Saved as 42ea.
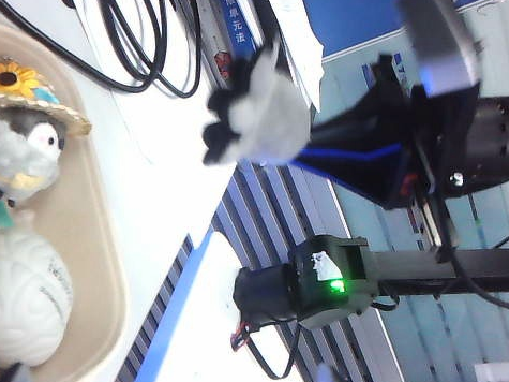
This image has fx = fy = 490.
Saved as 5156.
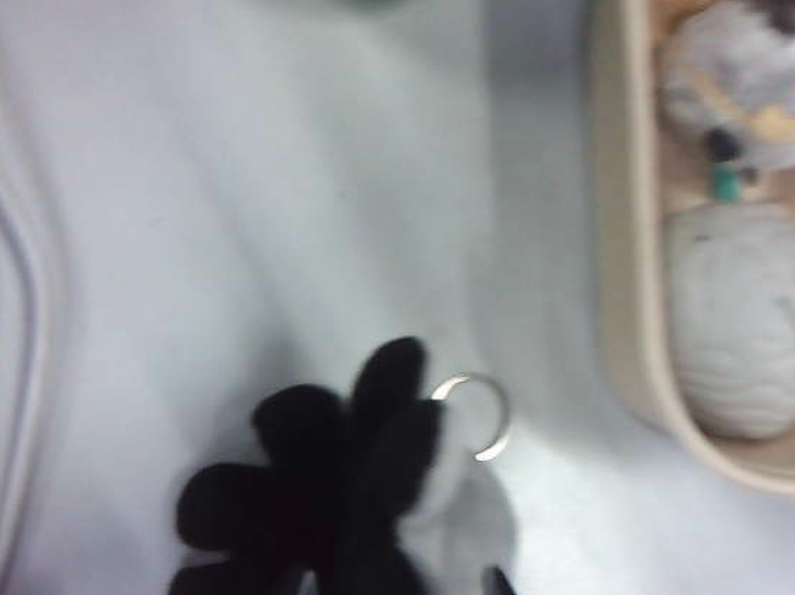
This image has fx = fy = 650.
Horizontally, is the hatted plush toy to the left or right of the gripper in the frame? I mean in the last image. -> right
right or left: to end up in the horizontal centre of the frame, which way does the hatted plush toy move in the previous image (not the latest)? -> right
